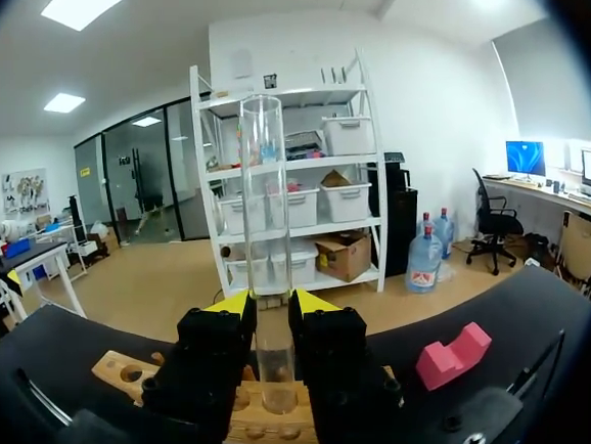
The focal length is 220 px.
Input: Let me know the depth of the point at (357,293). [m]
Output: 1.535m
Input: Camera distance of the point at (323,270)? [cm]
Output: 155.4cm
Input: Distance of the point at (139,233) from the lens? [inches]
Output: 122.6in
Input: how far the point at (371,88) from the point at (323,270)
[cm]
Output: 130.4cm
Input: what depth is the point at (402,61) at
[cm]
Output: 147.3cm
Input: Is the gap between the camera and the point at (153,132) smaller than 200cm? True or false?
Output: false
